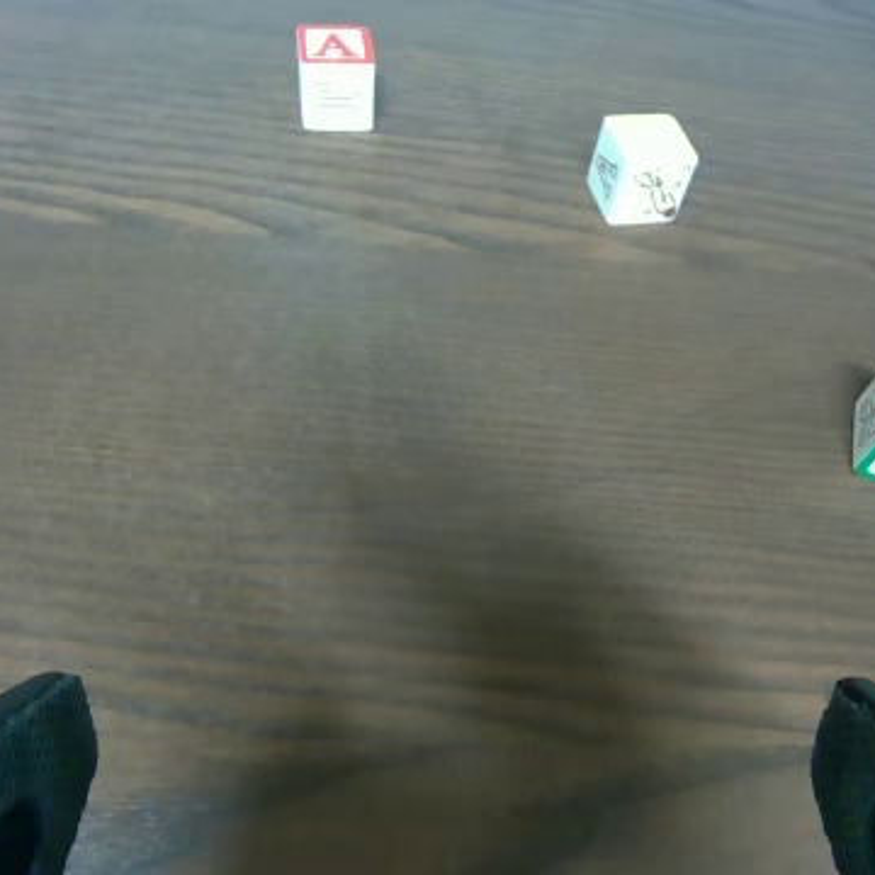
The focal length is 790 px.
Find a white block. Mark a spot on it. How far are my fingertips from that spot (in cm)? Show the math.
Where the fingertips would meet: at (440, 718), depth ~ 9.5 cm
White block: at (336, 52), depth ~ 31.2 cm
Ahead = object depth - fingertip depth = 31.2 - 9.5 = 21.7 cm
Right of the fingertips ~ -4.4 cm
Down from the fingertips ~ -18.8 cm
Total distance = sqrt(ahead**2 + right**2 + down**2) = sqrt(21.7**2 + (-4.4)**2 + (-18.8)**2) = 29.0 cm
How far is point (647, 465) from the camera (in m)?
0.25
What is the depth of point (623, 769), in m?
0.20
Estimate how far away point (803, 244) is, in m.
0.32
